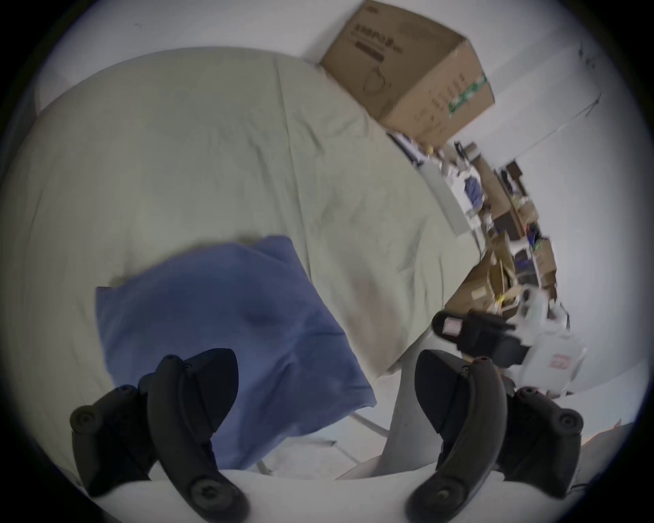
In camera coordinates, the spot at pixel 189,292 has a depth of 5.9 inches.
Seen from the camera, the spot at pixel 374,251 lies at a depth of 12.1 inches.
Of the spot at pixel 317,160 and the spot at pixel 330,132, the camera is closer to the spot at pixel 317,160.
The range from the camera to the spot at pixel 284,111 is 12.8 inches.
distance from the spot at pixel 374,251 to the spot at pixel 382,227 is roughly 2.4 inches
